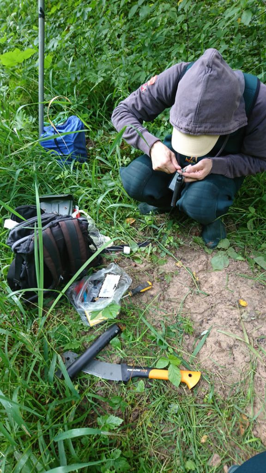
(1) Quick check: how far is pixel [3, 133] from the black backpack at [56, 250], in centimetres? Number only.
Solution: 80
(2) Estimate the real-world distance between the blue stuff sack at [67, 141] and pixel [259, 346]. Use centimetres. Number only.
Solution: 130
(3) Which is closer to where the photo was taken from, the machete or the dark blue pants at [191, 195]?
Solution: machete
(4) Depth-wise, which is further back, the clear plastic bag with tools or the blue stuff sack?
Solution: blue stuff sack
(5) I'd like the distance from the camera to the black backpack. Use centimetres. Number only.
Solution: 120
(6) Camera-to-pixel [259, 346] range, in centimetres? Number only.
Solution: 117
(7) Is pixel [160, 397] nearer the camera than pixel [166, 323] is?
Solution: Yes
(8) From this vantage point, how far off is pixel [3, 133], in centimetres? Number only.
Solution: 162
